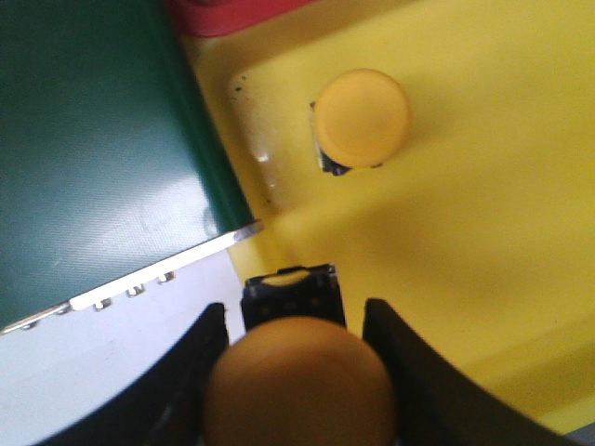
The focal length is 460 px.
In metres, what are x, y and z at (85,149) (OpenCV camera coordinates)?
(-0.084, -0.025, 0.185)

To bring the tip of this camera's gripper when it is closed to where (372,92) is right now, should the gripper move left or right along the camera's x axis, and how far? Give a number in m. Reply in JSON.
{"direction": "right", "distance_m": 0.027}

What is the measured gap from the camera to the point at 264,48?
23.5 centimetres

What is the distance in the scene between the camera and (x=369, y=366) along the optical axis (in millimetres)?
87

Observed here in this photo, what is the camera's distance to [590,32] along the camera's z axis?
24.9 cm

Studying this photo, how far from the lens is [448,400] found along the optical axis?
0.236ft

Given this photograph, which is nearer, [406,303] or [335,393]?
[335,393]

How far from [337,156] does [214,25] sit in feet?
0.305

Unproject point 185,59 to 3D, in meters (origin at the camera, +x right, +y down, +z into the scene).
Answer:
(-0.045, -0.063, 0.191)

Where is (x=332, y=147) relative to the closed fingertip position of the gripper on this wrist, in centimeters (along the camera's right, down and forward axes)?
(1.2, -5.7, 6.2)

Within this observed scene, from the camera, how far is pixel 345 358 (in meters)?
0.085

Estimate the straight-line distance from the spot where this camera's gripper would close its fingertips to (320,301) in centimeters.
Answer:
1.6

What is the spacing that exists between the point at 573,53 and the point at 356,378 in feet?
0.808

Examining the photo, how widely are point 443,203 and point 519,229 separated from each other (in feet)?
0.144

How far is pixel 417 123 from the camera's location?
252mm

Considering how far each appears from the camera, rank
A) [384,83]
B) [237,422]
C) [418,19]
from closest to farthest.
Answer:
1. [237,422]
2. [384,83]
3. [418,19]

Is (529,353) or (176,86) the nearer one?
(176,86)

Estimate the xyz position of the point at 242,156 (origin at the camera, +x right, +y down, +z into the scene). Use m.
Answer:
(-0.028, -0.029, 0.242)

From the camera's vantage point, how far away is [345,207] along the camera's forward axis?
0.834ft

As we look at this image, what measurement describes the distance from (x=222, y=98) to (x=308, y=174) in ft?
0.199

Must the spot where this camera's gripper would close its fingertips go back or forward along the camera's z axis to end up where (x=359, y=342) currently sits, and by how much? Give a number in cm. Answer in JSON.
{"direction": "back", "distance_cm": 2.7}

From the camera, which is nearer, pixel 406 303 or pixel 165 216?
pixel 165 216

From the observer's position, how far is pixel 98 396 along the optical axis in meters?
0.261

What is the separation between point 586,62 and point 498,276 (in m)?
0.125

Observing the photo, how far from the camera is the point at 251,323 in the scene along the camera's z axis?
10.4cm

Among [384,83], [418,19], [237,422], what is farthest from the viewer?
[418,19]
